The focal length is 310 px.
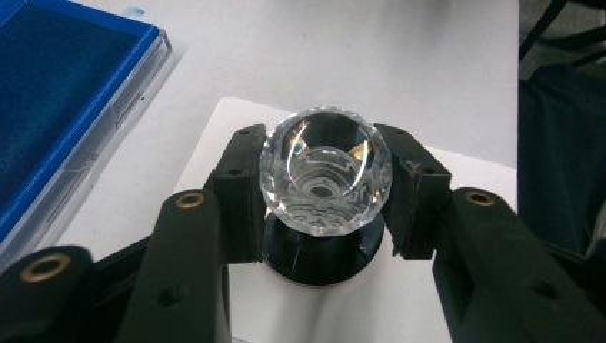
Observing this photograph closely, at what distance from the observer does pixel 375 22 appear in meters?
0.190

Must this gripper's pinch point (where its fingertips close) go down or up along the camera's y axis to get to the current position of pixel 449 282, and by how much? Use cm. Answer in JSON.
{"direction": "down", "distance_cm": 3.1}

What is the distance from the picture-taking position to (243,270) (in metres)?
0.128

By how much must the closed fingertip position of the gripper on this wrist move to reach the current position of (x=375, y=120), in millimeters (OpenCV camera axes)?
(32, -22, 53)

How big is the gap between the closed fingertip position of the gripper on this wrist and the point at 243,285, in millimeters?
61

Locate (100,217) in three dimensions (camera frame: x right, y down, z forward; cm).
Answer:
(-8.9, 2.0, 13.5)

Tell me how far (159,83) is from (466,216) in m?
0.159

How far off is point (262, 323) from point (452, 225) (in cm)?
8.4

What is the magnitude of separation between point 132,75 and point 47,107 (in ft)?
0.127

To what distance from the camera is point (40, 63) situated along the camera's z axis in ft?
0.490

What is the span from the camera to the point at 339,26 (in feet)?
0.616

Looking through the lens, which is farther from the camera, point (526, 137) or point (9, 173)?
point (526, 137)

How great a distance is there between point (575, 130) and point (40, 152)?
0.330m

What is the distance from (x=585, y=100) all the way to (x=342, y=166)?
26.7 centimetres

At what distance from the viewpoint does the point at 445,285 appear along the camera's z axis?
7.5 cm

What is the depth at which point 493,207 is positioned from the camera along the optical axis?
0.238 feet

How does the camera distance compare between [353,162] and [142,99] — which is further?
[142,99]

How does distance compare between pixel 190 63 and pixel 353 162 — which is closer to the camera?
pixel 353 162

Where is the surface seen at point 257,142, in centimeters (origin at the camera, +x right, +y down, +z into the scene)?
(-1.4, -0.9, 9.6)

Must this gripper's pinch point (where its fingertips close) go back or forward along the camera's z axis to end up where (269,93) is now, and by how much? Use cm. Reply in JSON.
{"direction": "forward", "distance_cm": 5.8}

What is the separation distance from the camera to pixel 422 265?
0.434 ft

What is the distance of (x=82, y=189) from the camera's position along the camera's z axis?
13.9cm

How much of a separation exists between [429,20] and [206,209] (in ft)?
0.617

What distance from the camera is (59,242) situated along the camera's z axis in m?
0.129

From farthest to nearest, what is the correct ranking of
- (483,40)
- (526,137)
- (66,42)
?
(526,137) → (483,40) → (66,42)

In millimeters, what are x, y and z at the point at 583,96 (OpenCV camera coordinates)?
(224, -60, 246)

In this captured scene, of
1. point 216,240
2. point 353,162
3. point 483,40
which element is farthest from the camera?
point 483,40
